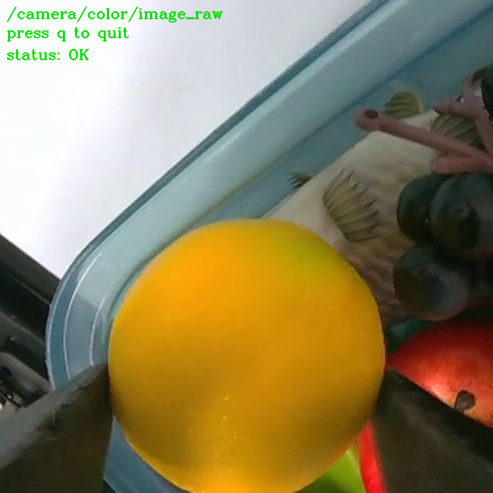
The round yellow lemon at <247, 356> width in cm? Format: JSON {"answer_cm": 6.4}
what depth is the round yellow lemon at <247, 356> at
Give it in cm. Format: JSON {"answer_cm": 11.7}
